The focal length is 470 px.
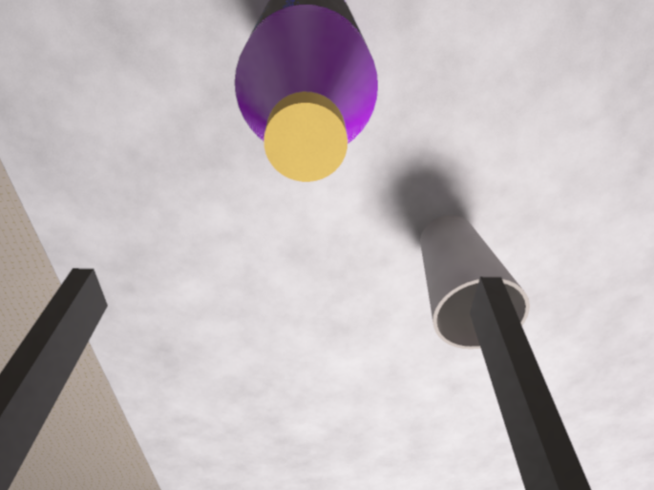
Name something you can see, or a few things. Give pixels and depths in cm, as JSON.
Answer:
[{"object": "cup", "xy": [457, 269], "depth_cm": 36.5}, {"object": "bottle", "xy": [305, 62], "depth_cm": 18.5}]

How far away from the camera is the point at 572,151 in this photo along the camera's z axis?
40.7 cm

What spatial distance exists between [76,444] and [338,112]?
6.823ft

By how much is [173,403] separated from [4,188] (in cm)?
93.0

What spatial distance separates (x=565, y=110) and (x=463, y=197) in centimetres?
10.9

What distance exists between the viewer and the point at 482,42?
0.353 m

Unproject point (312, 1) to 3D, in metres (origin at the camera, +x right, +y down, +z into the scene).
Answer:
(-0.007, -0.120, 0.229)

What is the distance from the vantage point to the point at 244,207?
1.408ft

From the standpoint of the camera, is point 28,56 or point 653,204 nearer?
point 28,56

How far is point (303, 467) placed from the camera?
2.226 feet

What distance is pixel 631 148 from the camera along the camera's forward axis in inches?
16.03

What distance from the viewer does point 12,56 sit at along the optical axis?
13.74 inches

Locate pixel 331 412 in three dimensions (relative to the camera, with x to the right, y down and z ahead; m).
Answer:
(0.006, 0.218, 0.607)

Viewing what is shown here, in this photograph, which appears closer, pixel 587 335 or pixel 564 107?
pixel 564 107

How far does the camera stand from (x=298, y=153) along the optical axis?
6.62 inches

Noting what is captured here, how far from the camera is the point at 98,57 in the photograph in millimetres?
351

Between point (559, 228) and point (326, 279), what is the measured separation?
235 mm

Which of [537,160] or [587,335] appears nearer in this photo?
[537,160]
